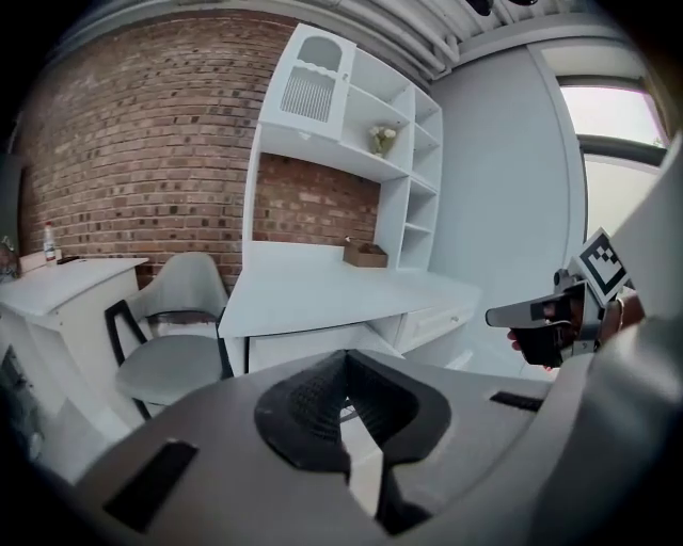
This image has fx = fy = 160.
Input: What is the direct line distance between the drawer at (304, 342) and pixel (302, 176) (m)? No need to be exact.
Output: about 0.81 m
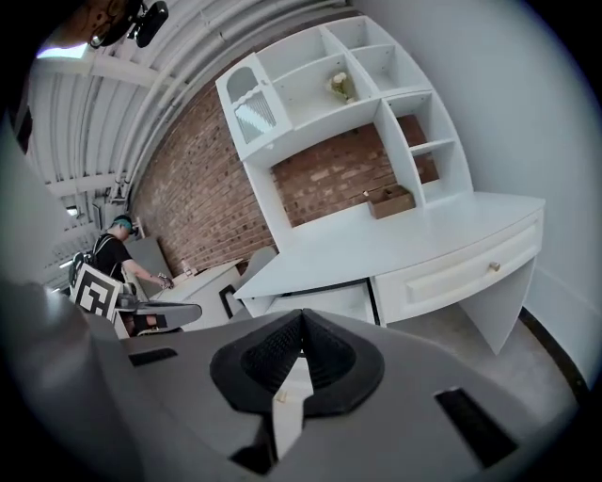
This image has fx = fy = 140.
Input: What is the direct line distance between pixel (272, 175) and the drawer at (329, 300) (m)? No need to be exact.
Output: about 0.87 m
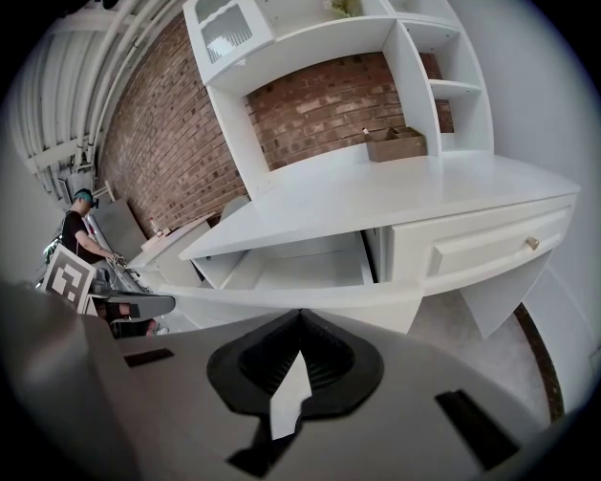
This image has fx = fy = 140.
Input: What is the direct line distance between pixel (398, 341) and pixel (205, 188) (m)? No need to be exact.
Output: about 1.22 m
